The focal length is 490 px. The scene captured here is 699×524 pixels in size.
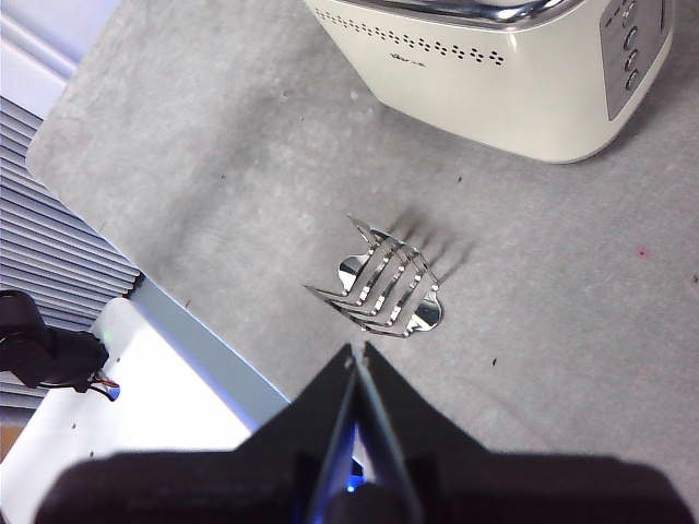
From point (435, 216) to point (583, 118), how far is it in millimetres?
151

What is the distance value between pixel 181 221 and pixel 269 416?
0.905ft

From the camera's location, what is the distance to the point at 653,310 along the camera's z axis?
34.3 centimetres

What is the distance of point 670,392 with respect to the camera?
324 mm

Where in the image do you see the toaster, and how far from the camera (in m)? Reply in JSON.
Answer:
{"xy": [513, 60], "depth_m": 0.285}

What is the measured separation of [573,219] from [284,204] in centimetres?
29.2

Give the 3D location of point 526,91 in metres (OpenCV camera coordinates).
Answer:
(0.106, -0.106, 0.310)

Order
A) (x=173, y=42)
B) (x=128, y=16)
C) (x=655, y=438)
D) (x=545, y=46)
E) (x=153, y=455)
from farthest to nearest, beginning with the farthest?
(x=128, y=16) → (x=173, y=42) → (x=655, y=438) → (x=545, y=46) → (x=153, y=455)

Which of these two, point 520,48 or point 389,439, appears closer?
point 389,439

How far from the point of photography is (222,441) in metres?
0.528

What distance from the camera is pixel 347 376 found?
107 millimetres

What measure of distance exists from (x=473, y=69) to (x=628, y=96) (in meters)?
0.120

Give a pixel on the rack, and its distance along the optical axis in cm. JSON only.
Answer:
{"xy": [384, 286], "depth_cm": 44.9}

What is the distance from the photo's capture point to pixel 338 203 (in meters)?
0.502

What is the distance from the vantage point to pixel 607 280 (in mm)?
363

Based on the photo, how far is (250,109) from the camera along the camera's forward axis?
2.006 ft

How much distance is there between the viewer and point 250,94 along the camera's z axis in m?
0.621

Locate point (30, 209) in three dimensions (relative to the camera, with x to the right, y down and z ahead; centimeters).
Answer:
(-76.0, -11.9, 114.5)

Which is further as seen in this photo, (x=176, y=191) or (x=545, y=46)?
(x=176, y=191)
